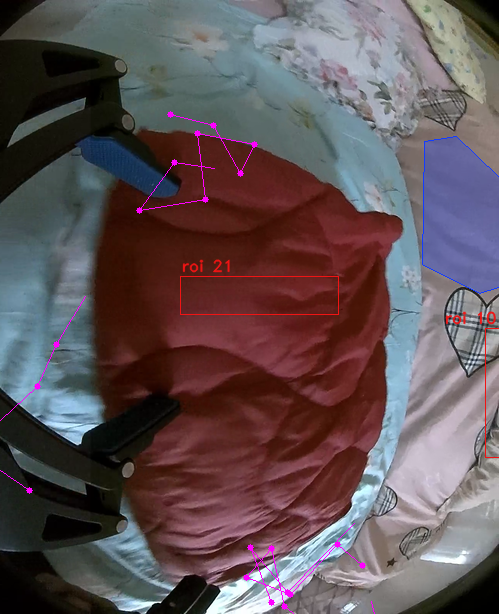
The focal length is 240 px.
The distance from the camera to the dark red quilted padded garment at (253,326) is 14 cm.
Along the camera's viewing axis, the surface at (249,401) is 14 cm out.
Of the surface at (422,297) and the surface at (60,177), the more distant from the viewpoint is the surface at (422,297).
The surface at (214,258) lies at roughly 12 cm from the camera.
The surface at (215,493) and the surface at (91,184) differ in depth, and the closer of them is the surface at (215,493).
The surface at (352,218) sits 18 cm from the camera.
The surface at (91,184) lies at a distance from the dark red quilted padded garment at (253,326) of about 17 cm.
